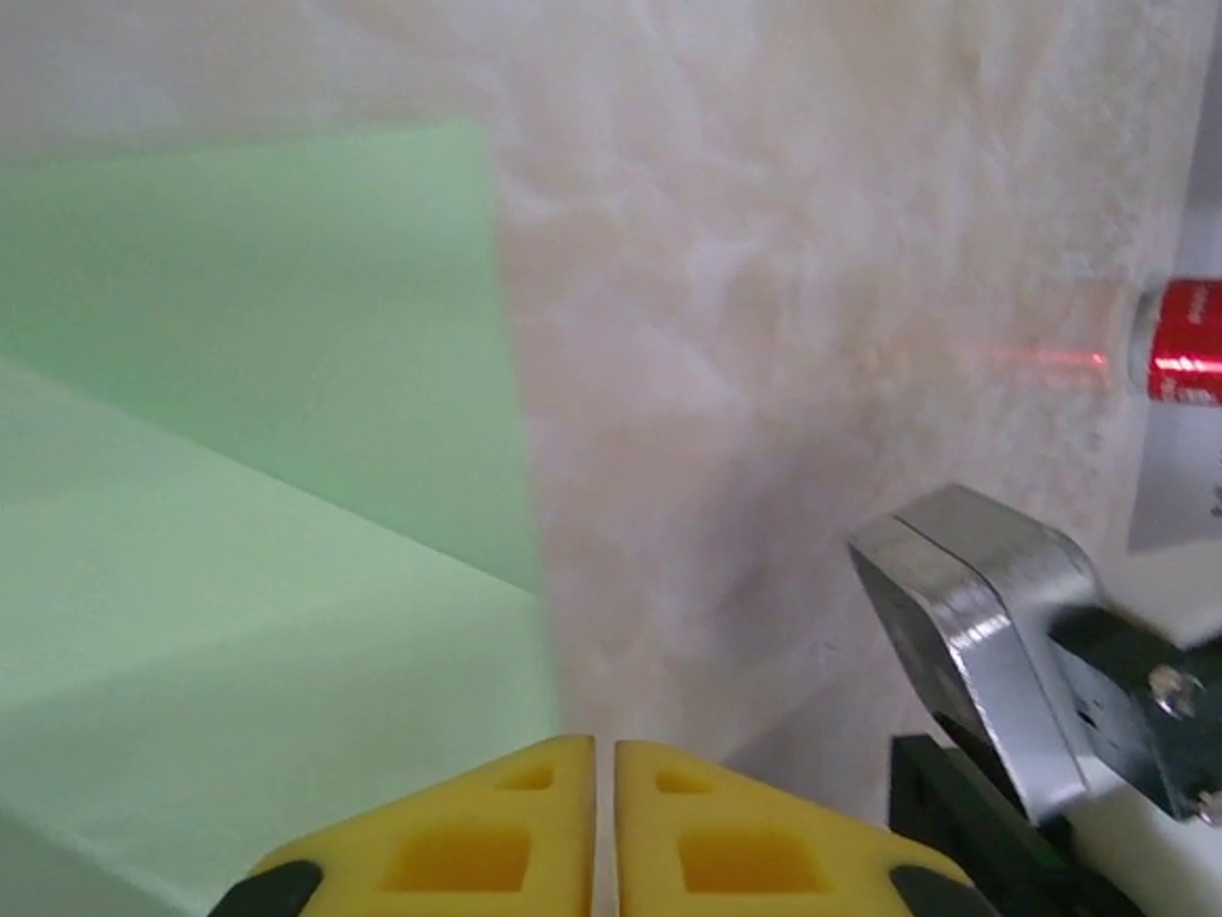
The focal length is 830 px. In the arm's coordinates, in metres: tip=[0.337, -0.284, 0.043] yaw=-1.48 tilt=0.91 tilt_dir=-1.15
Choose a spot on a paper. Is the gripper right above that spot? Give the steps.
Paper: pixel (287, 302)
Where the gripper would land: (447, 706)
Error right in the image ≈ -0.020 m
Error up in the image ≈ 0.052 m
Image right, in the arm's axes = (cos(yaw), sin(yaw)) = (cos(-1.48), sin(-1.48)) = (0.091, -0.996)
Image up, in the arm's axes = (-sin(yaw), cos(yaw)) = (0.996, 0.091)
Move = error right · image right + error up · image up = -0.020 · (0.091, -0.996) + 0.052 · (0.996, 0.091) = (0.050, 0.025) m
New position = tip + move = (0.337, -0.284) + (0.050, 0.025) = (0.387, -0.259) m
Distance to move = √(0.050² + 0.025²) = 0.056 m
Lined up (within 0.02 m)? 0.056 ≥ 0.02, so no
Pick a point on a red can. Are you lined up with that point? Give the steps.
Red can: pixel (1210, 338)
Where the gripper would land: (447, 706)
Error right in the image ≈ 0.447 m
Error up in the image ≈ 0.041 m
Image right, in the arm's axes = (cos(yaw), sin(yaw)) = (cos(-1.48), sin(-1.48)) = (0.091, -0.996)
Image up, in the arm's axes = (-sin(yaw), cos(yaw)) = (0.996, 0.091)
Move = error right · image right + error up · image up = 0.447 · (0.091, -0.996) + 0.041 · (0.996, 0.091) = (0.082, -0.441) m
New position = tip + move = (0.337, -0.284) + (0.082, -0.441) = (0.419, -0.725) m
Distance to move = √(0.082² + (-0.441)²) = 0.449 m
Lined up (within 0.02 m)? 0.449 ≥ 0.02, so no
